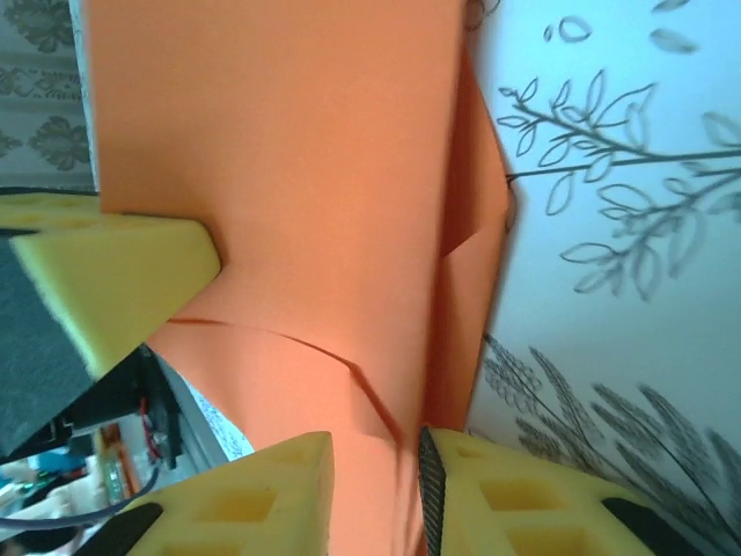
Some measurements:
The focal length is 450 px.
end effector advance needed to reach the grey block (inches): 0.5
the grey block height off gripper centerline, wrist view (inches; count up as positive): 0.3
end effector approach distance the orange paper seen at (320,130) (inches): 1.2
the grey block sideways correction (inches; count left as positive): 3.0
